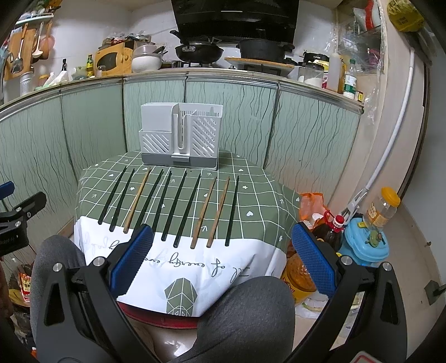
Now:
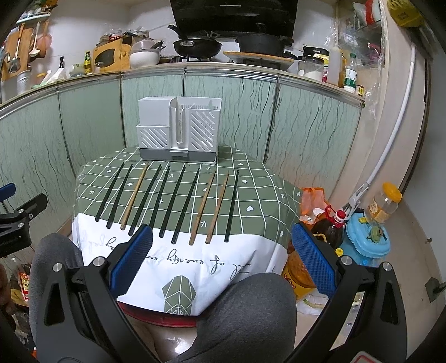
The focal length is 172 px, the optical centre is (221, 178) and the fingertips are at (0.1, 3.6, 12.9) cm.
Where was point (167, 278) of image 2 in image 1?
[169, 280]
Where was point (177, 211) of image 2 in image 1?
[178, 216]
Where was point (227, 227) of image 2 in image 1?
[227, 231]
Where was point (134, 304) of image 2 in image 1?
[135, 305]
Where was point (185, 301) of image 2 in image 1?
[187, 302]
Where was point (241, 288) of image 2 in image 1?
[241, 290]
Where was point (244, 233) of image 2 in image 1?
[244, 237]
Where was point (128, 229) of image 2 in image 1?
[131, 233]
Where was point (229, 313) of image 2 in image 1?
[230, 315]
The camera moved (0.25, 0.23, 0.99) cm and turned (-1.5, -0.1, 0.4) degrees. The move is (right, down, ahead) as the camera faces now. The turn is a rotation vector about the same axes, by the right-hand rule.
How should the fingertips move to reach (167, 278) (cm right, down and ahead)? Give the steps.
Same point in image 1: (169, 280)
Lens distortion: too large to triangulate
Depth by eye ≈ 20.9 cm
Right of the camera ≈ -7.8 cm
Down from the camera ≈ 14.4 cm
Offset = (right, down, depth) - fingertips = (-7.8, 14.4, 20.9) - (0.1, 3.6, 12.9) = (-7.9, 10.8, 8.0) cm
Between the fingers? no
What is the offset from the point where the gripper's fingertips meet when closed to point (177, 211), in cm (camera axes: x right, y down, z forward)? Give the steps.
Same point in image 1: (178, 216)
Lens distortion: small
Without the rotation = (178, 216) rotated by (1.5, 0.1, -0.4) degrees = (179, 212)
Disparity in x = 179 - 177 = 2 px, too small to triangulate
Depth by eye ≈ 33.3 cm
Right of the camera ≈ -8.9 cm
Down from the camera ≈ 6.6 cm
Offset = (right, down, depth) - fingertips = (-8.9, 6.6, 33.3) - (0.1, 3.6, 12.9) = (-9.0, 3.0, 20.4) cm
Between the fingers? no
